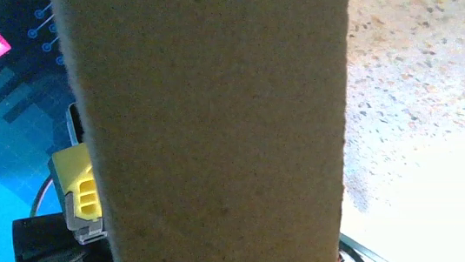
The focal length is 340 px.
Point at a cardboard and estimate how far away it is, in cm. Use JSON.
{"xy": [211, 120], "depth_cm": 5.2}
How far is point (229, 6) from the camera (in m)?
0.049
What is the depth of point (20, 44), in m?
0.703
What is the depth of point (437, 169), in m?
0.153
